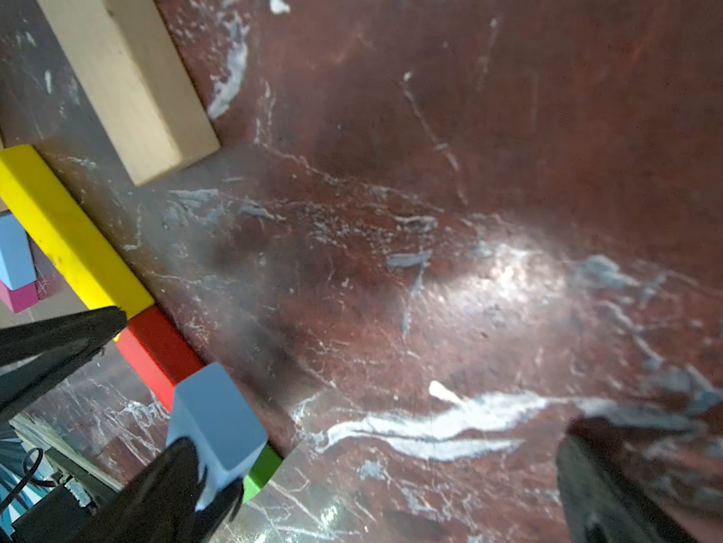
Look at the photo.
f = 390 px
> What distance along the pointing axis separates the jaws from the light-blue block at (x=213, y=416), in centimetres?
Approximately 1.7 centimetres.
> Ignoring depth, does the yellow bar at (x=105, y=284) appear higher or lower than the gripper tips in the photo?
The yellow bar at (x=105, y=284) is higher in the photo.
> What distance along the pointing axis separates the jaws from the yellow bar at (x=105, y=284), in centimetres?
Approximately 8.0 centimetres.
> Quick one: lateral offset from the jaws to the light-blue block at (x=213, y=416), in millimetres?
Roughly 48 millimetres to the left.
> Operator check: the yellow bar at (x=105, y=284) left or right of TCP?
Left, I think.
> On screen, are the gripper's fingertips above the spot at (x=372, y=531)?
Yes.
